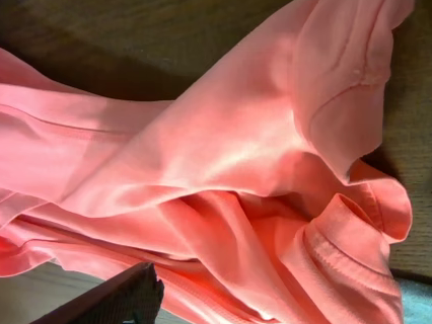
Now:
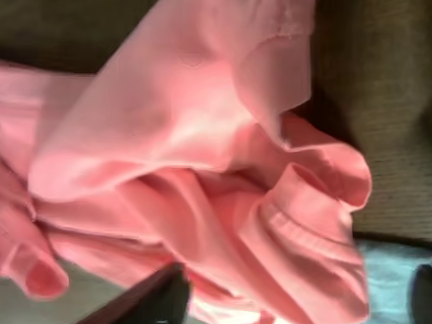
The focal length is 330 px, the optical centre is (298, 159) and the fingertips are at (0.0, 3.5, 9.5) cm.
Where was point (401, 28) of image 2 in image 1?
[428, 84]
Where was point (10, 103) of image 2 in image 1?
[64, 125]
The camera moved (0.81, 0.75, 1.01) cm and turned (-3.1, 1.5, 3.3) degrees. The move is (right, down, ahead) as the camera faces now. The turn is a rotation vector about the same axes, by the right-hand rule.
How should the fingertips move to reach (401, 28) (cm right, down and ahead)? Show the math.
Same point in image 1: (428, 84)
Lens distortion: small
With the camera's turn undone = (428, 84) rotated by (3.1, -1.5, -3.3) degrees = (415, 59)
Shift in y = 59 - 28 = 31 px
Pixels from centre = 59 - 159 = -100 px
Depth = (focal length * move down - pixels from centre * move ahead) / shift = (330 * 0.75 - (-100) * 1.01) / 31 = (247.5 - (-101)) / 31 = 348.5 / 31 = 11.2 cm
Right of the camera = (x - centre x) * depth / focal length = (401 - 298) * 11.2 / 330 = 3.5 cm
Down from the camera = (y - centre y) * depth / focal length = (28 - 159) * 11.2 / 330 = -4.4 cm
Offset = (right, down, depth) - fingertips = (3.5, -4.4, 11.2) - (0.0, 3.5, 9.5) = (3.5, -7.9, 1.7) cm
Would the fingertips close on that exact spot? no
